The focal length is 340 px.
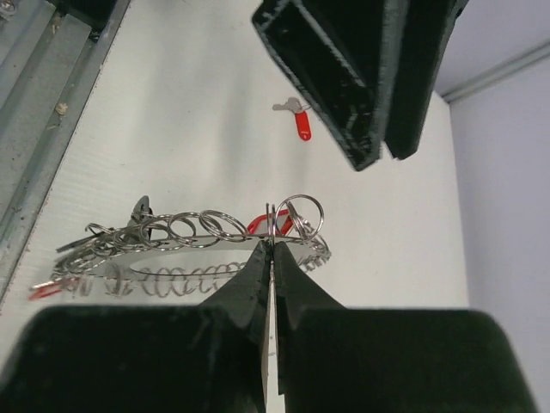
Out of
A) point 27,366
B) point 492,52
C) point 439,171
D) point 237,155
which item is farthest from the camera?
point 492,52

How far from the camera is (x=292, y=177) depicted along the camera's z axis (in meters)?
0.426

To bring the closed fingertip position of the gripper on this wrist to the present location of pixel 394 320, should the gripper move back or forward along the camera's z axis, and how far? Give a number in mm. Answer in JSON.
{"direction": "back", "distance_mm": 116}

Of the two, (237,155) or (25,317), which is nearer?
(25,317)

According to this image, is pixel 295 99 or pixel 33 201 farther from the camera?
pixel 295 99

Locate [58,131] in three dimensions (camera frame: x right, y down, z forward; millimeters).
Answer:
(-181, -64, 274)

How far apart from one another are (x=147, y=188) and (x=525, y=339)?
0.655 metres

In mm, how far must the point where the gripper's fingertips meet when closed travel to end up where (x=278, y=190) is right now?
260

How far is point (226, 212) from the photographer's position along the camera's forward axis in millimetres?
354

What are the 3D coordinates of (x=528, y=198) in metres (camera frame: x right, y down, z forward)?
(0.485, -0.020, 0.638)

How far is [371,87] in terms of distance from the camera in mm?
143

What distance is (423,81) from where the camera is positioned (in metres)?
0.173

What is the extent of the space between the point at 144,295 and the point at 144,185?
98 mm

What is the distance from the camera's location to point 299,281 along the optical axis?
0.317 feet

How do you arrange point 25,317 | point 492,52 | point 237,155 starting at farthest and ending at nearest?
point 492,52 → point 237,155 → point 25,317

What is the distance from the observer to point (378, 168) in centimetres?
55.3

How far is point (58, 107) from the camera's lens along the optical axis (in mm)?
279

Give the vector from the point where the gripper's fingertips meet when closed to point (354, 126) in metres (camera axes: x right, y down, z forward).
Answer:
(0.037, -0.055, 0.003)

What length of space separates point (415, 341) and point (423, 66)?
0.170m

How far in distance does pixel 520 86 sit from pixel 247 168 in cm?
69.4

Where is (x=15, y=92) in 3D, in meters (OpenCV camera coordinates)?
(-0.206, -0.092, 0.262)

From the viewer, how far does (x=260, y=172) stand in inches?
15.57

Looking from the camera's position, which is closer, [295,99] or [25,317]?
[25,317]

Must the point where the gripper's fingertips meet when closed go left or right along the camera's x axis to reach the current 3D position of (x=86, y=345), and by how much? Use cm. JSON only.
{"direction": "left", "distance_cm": 1.7}

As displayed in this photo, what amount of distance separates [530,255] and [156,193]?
653 millimetres

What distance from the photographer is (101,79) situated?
0.305 metres

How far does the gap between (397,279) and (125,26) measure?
18.90 inches
